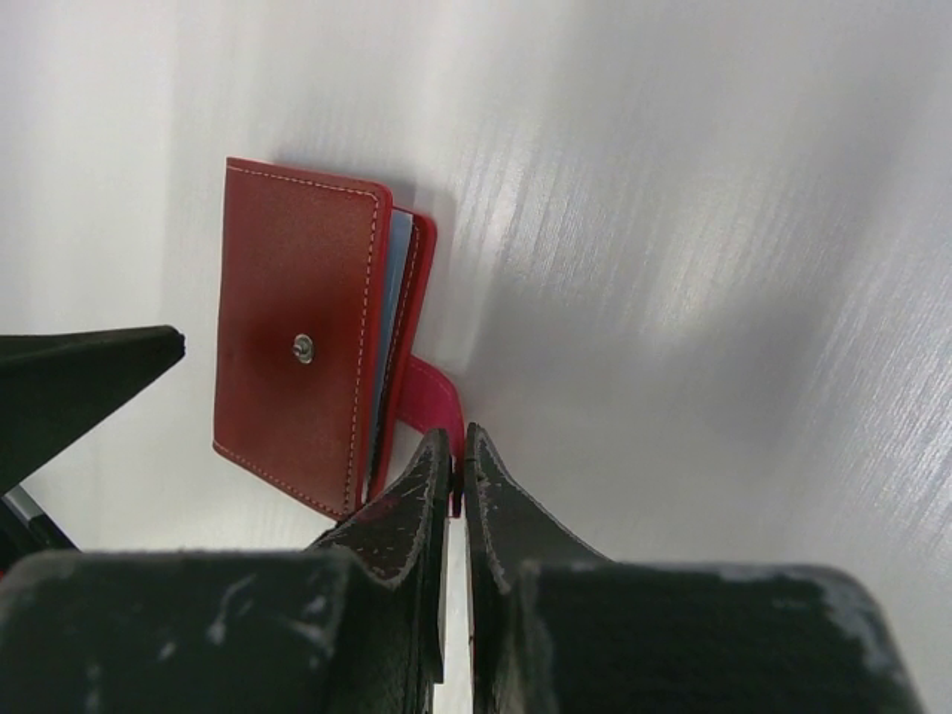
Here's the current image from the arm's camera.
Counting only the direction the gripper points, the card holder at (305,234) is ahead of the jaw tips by 5 centimeters.
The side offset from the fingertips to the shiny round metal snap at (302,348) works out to 5 centimeters left.
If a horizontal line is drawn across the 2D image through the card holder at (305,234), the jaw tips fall below it.
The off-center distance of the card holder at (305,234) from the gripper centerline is 4 centimeters left.
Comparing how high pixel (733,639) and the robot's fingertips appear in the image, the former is lower.
